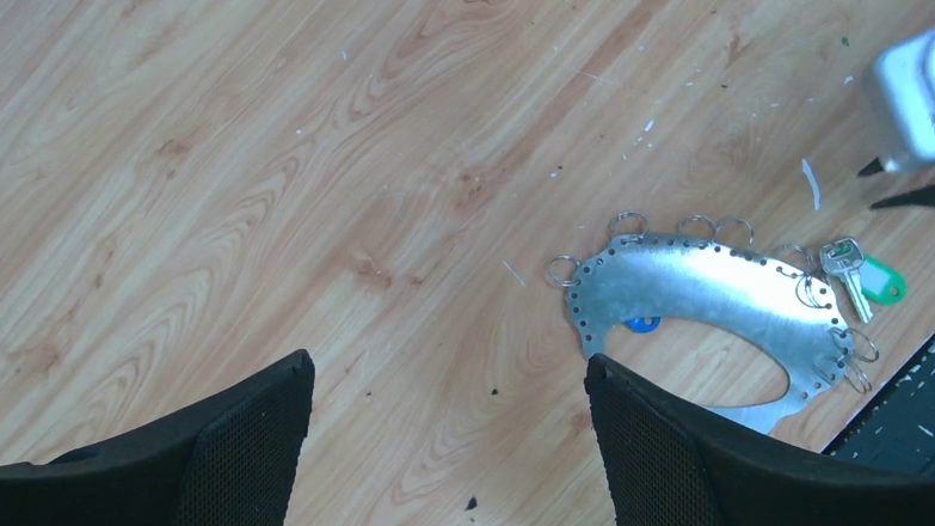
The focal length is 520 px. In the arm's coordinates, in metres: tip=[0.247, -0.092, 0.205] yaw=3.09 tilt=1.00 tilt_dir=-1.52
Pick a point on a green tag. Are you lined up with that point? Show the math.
Green tag: at (884, 283)
Where the gripper would land if it went straight down: (493, 355)
Gap right in the picture ≈ 0.238 m
Gap up in the picture ≈ 0.048 m
Picture right, in the arm's axes = (cos(yaw), sin(yaw)) = (cos(3.09), sin(3.09)) = (-0.999, 0.052)
Picture up, in the arm's axes = (-sin(yaw), cos(yaw)) = (-0.052, -0.999)
Move = gap right × picture right + gap up × picture up = 0.238 × (-0.999, 0.052) + 0.048 × (-0.052, -0.999) = (-0.240, -0.036) m
Goal = tip + move = (0.247, -0.092) + (-0.240, -0.036) = (0.007, -0.128) m
Length of the move = √((-0.240)² + (-0.036)²) = 0.243 m
Lined up (within 0.02 m)? 0.243 ≥ 0.02, so no
